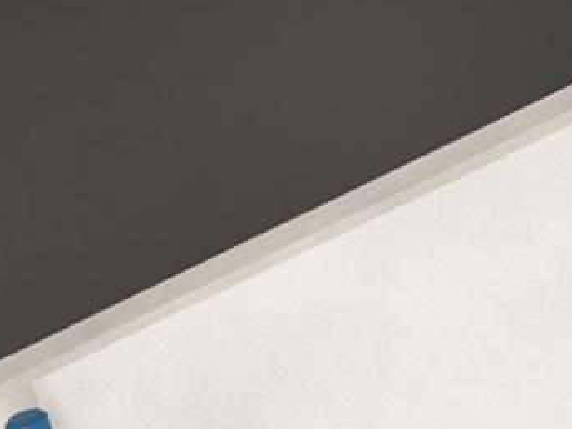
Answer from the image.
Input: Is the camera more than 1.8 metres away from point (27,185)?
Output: no
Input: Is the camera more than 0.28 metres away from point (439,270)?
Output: no
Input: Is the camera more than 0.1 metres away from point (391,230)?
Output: yes
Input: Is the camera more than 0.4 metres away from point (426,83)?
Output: yes
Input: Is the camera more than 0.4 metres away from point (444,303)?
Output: no
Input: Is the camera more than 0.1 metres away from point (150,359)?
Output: yes
